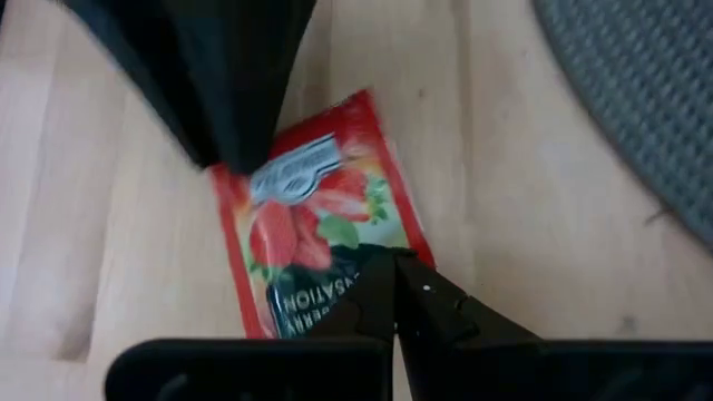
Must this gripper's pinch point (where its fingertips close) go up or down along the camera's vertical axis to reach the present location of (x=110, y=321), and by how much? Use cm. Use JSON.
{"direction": "down", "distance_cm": 2.2}

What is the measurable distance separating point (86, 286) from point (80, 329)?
0.015m

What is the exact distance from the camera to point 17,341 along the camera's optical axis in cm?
13.1

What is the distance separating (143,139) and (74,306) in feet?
0.211

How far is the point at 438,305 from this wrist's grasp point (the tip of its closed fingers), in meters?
0.037

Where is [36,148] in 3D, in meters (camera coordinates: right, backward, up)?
(-0.124, -0.138, 0.021)

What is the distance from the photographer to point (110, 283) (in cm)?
12.7

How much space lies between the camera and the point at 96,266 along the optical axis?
12.8 cm

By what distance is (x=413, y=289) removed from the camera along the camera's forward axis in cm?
8.3

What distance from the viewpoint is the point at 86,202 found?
0.432 ft

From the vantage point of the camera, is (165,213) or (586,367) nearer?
(586,367)

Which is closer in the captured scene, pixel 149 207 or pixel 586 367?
pixel 586 367

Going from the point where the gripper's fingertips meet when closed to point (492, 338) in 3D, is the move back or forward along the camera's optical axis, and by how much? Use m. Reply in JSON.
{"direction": "back", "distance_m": 0.049}

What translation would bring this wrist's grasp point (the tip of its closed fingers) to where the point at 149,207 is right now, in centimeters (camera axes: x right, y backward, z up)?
(-8.5, -1.8, 1.7)

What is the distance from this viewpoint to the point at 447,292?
7.8cm

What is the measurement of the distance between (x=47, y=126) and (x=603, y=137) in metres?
0.200

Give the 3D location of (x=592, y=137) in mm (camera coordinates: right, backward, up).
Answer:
(76, -119, 22)

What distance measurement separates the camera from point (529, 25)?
125mm

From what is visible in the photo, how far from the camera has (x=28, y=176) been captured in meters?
0.137

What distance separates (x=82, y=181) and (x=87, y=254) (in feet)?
0.089

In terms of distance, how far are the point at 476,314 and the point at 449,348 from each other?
1.1 cm

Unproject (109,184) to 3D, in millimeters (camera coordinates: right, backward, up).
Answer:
(-91, -131, 7)

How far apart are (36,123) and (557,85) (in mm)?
191

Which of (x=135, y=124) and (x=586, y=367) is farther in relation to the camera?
(x=135, y=124)

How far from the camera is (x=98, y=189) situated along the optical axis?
0.131 meters
